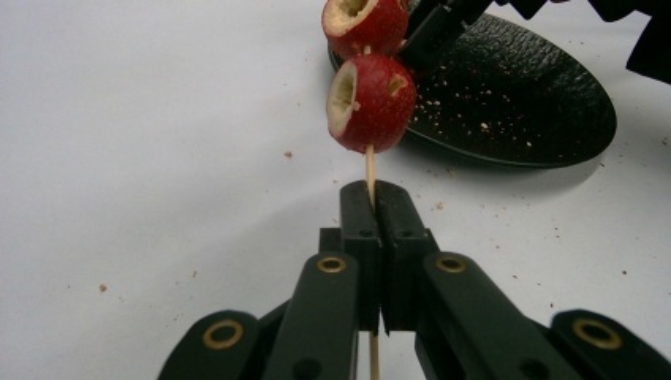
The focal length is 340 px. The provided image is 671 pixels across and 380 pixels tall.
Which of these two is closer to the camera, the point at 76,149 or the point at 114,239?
the point at 114,239

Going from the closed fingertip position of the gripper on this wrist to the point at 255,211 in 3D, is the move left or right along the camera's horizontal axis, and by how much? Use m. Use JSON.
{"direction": "left", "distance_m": 0.049}

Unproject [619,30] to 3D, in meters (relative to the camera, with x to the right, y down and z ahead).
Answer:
(0.333, -0.187, 0.400)

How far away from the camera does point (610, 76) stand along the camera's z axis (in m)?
0.322

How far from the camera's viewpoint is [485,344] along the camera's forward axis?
0.050 m

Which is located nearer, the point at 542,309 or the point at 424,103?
the point at 542,309

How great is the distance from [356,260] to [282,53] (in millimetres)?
235

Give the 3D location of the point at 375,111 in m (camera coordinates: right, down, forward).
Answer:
(0.010, -0.020, 0.089)

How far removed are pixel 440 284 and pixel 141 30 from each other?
29.5cm

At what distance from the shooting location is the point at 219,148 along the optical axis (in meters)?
0.195

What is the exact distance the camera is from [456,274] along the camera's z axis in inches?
2.65

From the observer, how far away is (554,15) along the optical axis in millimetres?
405

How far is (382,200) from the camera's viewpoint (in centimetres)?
9.4

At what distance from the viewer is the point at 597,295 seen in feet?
0.547

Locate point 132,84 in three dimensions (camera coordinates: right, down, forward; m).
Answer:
(-0.131, -0.068, 0.220)

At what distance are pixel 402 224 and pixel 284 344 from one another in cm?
4.2

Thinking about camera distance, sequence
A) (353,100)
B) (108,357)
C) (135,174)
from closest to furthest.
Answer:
(353,100), (108,357), (135,174)

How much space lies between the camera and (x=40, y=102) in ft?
0.652

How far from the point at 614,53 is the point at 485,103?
0.231 m

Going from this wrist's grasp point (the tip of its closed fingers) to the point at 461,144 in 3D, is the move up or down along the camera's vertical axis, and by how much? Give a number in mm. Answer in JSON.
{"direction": "up", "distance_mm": 33}

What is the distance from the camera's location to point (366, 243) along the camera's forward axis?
0.078 m

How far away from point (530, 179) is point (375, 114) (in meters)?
0.167

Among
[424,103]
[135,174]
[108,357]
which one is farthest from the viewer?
[424,103]

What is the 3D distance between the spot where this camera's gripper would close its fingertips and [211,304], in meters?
0.076

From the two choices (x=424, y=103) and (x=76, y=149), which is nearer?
(x=76, y=149)

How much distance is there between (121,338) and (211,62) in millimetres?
190

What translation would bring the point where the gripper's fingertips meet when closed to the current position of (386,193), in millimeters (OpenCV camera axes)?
(5, -6, -16)
